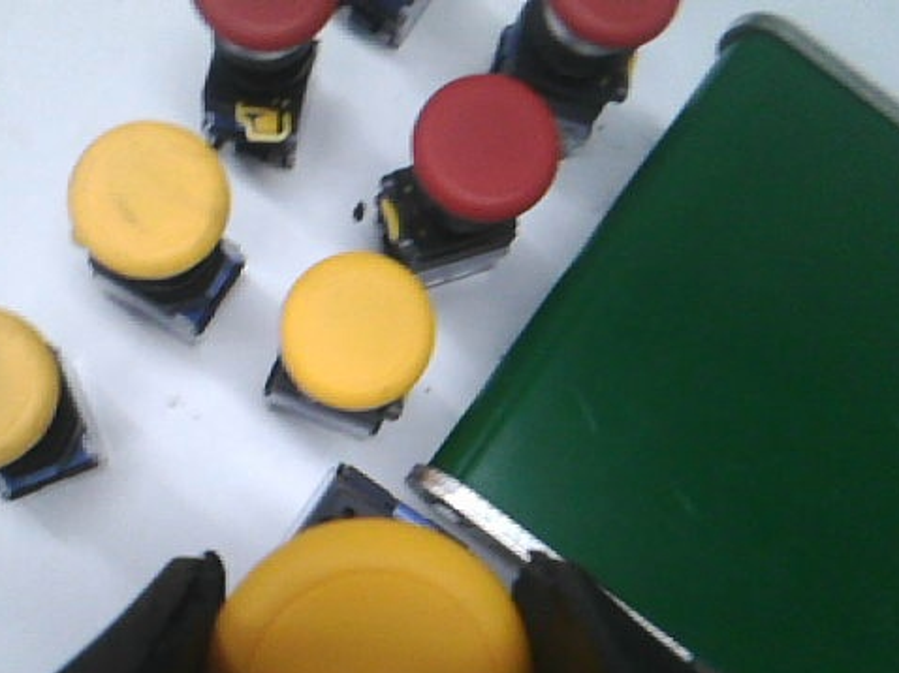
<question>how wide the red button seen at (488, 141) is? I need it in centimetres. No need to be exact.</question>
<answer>4 cm</answer>
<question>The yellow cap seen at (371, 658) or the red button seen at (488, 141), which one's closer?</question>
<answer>the yellow cap</answer>
